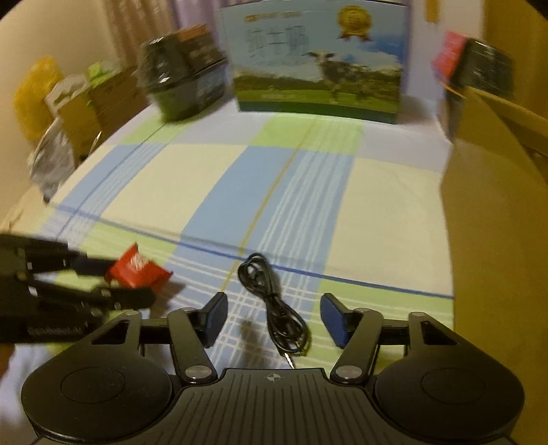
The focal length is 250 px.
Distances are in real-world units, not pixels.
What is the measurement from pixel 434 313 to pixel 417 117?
0.360 m

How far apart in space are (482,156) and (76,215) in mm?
483

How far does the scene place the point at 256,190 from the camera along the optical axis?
28.2cm

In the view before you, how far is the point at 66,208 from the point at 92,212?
84 millimetres

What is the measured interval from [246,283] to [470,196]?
0.200m

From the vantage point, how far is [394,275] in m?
0.197

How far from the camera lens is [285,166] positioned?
303 millimetres

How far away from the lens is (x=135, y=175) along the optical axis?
1.121ft

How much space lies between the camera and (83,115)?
0.813 metres

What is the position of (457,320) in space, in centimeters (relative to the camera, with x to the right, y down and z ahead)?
(14.2, 6.5, 15.2)

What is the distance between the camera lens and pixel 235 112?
1.406 ft

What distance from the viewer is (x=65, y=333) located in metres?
0.096

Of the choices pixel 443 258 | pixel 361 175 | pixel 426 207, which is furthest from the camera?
pixel 361 175

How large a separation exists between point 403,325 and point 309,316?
0.108 m

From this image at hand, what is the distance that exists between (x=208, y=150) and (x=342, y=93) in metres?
0.223

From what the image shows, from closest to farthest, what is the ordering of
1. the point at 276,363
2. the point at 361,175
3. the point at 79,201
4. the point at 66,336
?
the point at 66,336 < the point at 276,363 < the point at 361,175 < the point at 79,201

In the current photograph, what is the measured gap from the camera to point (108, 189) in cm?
33.0

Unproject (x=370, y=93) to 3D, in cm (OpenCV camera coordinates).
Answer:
(14.9, -21.6, 32.6)

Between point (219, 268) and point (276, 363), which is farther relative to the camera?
point (219, 268)

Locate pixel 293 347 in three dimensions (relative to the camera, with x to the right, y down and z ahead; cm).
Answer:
(1.4, 7.8, 16.7)

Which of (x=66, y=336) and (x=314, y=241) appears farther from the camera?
(x=314, y=241)

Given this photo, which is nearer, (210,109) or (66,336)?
(66,336)

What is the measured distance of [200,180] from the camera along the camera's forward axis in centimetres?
30.8
